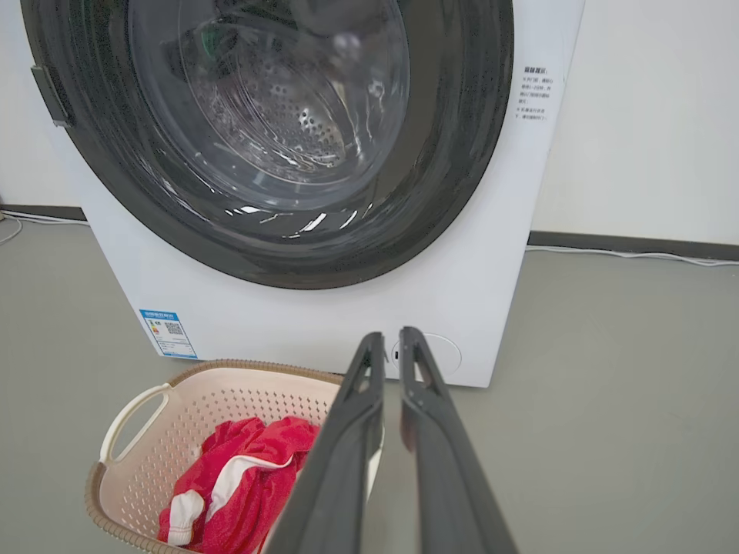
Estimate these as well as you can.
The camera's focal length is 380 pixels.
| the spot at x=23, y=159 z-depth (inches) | 45.1 |
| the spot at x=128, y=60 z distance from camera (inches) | 16.4 |
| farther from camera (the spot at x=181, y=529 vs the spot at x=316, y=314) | spot at x=316, y=314 |
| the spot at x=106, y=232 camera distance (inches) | 21.8 |
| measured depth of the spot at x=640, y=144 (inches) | 29.5 |
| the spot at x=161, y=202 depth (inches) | 19.3 |
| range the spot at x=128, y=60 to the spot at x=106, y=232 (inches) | 9.8 |
